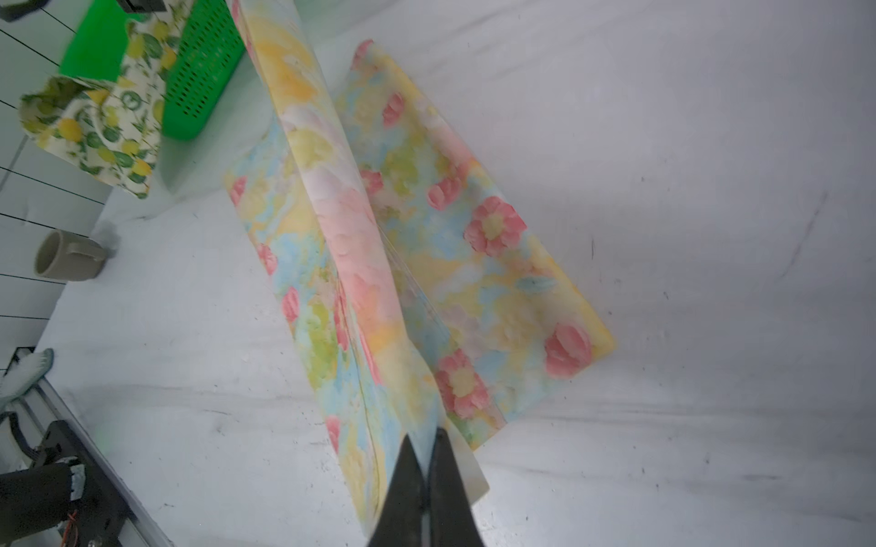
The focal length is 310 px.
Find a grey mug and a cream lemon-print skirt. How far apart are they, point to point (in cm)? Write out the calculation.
Grey mug: pixel (66, 258), depth ≈ 42.3 cm
Cream lemon-print skirt: pixel (95, 127), depth ≈ 35.1 cm
Offset across the image ≈ 18.2 cm
Depth offset = 42.3 - 35.1 = 7.2 cm
Straight-line distance = sqrt(offset across the image^2 + depth offset^2) = sqrt(18.2^2 + 7.2^2) = 19.6 cm
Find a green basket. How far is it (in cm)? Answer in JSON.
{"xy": [199, 71], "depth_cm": 41.3}
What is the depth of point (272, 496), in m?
0.272
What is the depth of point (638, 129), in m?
0.233
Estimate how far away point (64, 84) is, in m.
0.357
